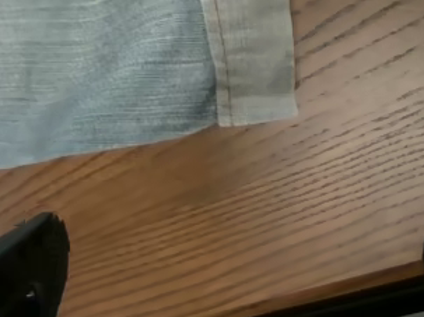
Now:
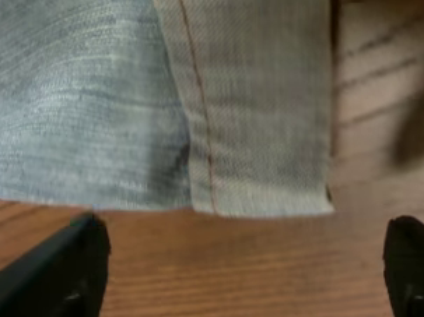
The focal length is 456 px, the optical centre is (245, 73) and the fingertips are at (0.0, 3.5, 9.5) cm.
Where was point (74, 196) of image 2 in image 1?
[134, 137]
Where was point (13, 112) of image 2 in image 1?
[98, 80]
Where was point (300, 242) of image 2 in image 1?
[274, 168]
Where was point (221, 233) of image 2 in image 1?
[222, 170]
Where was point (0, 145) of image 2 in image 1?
[81, 109]
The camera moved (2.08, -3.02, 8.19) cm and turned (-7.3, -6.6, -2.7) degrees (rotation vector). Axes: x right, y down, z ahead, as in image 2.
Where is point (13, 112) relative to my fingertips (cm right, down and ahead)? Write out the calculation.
Same point in image 1: (98, 80)
Lens distortion: small
Without the rotation = (98, 80) rotated by (7.3, 6.6, 2.7) degrees = (155, 17)
Shift in x = 155 − 13 = 142 px
Pixels from centre = 155 − 245 = -90 px
Depth = (focal length × move right − pixels from centre × move ahead) / shift = (456 × 2.08 − (-90) × 8.19) / 142 = (948.48 − (-737.1)) / 142 = 1685.58 / 142 = 11.9 cm
Right of the camera = (x − centre x) × depth / focal length = (13 − 245) × 11.9 / 456 = -6.1 cm
Down from the camera = (y − centre y) × depth / focal length = (112 − 73) × 11.9 / 456 = 1.0 cm
From the fingertips = (right, down, depth) − fingertips = (-6.1, 1.0, 11.9) − (0.0, 3.5, 9.5) = (-6.1, -2.5, 2.4) cm
Is that point where the fingertips would close? no
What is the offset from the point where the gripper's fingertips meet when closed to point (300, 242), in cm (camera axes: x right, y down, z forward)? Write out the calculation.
Same point in image 1: (274, 168)
Lens distortion: small
Without the rotation = (274, 168) rotated by (7.3, 6.6, 2.7) degrees = (323, 112)
Shift in y = 112 − 242 = -130 px
Pixels from centre = 112 − 73 = 39 px
Depth = (focal length × move down − pixels from centre × move ahead) / shift = (456 × (-3.02) − 39 × 8.19) / (-130) = (-1377.12 − 319.41) / (-130) = -1696.53 / (-130) = 13.1 cm
Right of the camera = (x − centre x) × depth / focal length = (300 − 245) × 13.1 / 456 = 1.6 cm
Down from the camera = (y − centre y) × depth / focal length = (242 − 73) × 13.1 / 456 = 4.9 cm
From the fingertips = (right, down, depth) − fingertips = (1.6, 4.9, 13.1) − (0.0, 3.5, 9.5) = (1.6, 1.4, 3.6) cm
Is that point where the fingertips would close? no
